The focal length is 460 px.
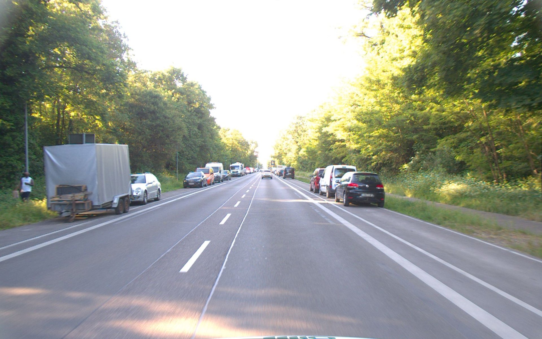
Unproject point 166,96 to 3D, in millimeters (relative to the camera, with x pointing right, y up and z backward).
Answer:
(-15242, 9308, -63490)

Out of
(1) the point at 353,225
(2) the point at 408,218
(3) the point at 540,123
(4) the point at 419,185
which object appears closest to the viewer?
(1) the point at 353,225

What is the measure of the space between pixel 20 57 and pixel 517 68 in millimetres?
22856

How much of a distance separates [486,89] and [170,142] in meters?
38.2

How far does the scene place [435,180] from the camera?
27.1m

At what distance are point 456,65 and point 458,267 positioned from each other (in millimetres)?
10469

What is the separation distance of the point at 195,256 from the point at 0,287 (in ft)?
9.47

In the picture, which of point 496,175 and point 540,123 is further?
point 496,175

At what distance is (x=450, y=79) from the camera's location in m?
17.4

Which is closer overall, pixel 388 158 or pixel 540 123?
pixel 540 123

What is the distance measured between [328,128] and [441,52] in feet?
145

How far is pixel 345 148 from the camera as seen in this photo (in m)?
59.6

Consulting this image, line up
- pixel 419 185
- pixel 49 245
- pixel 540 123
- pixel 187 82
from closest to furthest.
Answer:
pixel 49 245 → pixel 540 123 → pixel 419 185 → pixel 187 82

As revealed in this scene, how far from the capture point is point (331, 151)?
206 ft

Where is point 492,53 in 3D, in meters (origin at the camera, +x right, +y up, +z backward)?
(8.28, 4.12, -17.41)

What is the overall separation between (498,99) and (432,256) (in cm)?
1030

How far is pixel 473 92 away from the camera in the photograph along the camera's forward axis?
17894 mm

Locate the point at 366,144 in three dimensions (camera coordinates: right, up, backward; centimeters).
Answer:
(859, 202, -4286)

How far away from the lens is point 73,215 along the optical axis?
47.8 ft

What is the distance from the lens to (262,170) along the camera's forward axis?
76.2 meters

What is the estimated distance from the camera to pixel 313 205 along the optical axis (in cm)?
1909

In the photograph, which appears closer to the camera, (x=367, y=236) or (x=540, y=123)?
(x=367, y=236)

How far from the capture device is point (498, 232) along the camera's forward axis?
38.4ft
